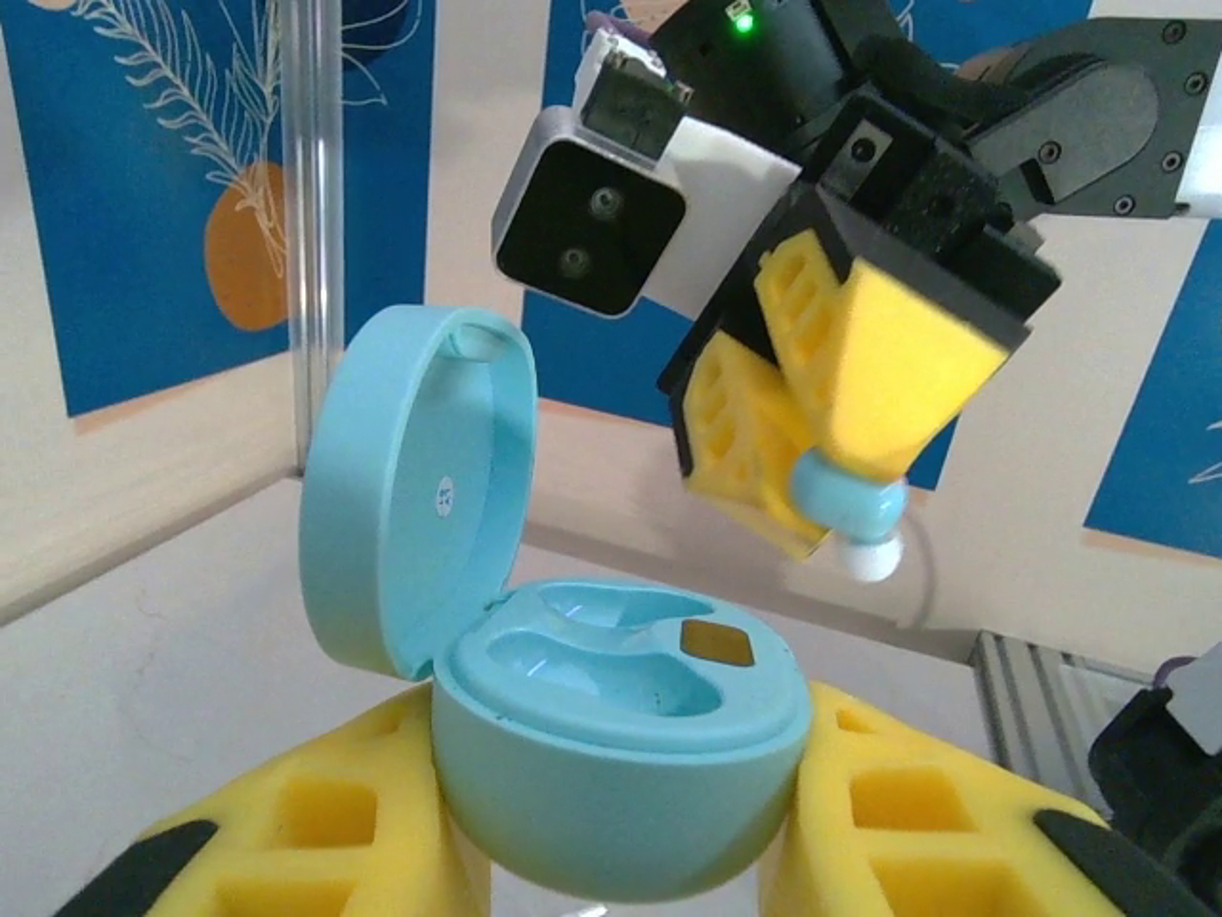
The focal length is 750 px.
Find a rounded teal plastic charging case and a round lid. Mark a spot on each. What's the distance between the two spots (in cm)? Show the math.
Rounded teal plastic charging case: at (621, 725), depth ≈ 6.9 cm
Round lid: at (396, 409), depth ≈ 8.3 cm
Gap in the image plane ≈ 3.9 cm
Depth gap = 8.3 - 6.9 = 1.4 cm
Distance = √(gap in the image plane² + depth gap²) = √(3.9² + 1.4²) = 4.1 cm
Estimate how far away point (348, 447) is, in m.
0.08
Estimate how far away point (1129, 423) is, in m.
0.61
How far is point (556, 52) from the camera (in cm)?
65.6
